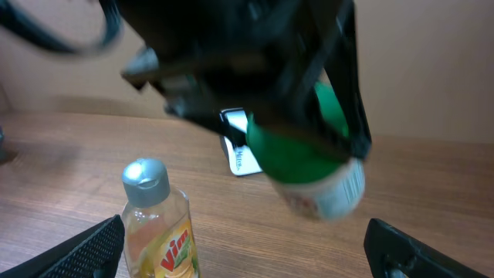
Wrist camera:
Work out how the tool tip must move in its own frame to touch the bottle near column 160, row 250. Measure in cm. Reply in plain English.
The move that takes the tool tip to the bottle near column 160, row 250, in its own frame, is 6.5 centimetres left, 8.7 centimetres down and 6.6 centimetres forward.

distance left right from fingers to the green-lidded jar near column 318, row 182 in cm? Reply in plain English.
To line the gripper up with the green-lidded jar near column 318, row 182, it needs to move 4.3 centimetres right.

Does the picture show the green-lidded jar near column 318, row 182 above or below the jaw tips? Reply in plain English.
The green-lidded jar near column 318, row 182 appears above the jaw tips in the picture.

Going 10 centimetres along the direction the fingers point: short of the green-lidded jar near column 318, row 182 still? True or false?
false

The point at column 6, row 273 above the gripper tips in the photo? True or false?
False.

